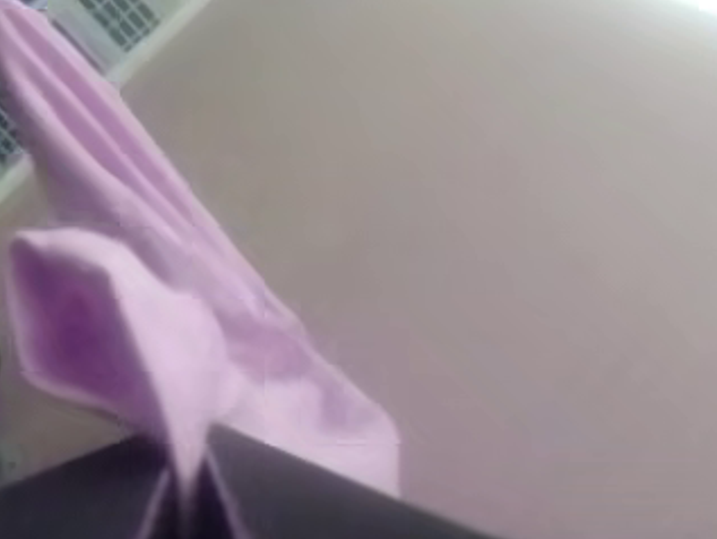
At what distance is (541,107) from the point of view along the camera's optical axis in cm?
57.0

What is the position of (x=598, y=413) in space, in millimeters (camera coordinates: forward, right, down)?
(436, 142, 83)

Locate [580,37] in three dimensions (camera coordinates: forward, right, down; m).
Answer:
(0.592, 0.185, -0.182)

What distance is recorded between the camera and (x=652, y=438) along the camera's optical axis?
415 millimetres

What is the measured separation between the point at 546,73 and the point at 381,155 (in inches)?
5.79

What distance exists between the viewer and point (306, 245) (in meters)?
0.589

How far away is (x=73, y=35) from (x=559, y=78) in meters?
0.845

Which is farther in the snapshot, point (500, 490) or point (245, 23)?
point (245, 23)

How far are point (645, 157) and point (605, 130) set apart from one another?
40 millimetres

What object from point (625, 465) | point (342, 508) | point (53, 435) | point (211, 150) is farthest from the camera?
point (211, 150)

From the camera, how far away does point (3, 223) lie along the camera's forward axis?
0.766 m

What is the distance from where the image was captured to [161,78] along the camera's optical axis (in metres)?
0.797

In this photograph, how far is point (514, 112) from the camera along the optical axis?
0.578 m

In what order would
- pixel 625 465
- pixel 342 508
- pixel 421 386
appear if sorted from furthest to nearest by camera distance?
pixel 421 386, pixel 625 465, pixel 342 508

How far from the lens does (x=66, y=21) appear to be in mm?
1113

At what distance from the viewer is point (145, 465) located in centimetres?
8.0

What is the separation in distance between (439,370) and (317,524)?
43.6cm

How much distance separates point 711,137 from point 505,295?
0.185 m

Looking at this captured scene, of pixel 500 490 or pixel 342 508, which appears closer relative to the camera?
pixel 342 508

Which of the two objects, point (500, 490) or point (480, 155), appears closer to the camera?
point (500, 490)

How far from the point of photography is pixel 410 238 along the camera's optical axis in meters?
0.555

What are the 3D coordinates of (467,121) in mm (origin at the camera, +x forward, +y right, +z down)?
(593, 86, -113)

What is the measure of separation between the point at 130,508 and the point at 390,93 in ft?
1.982
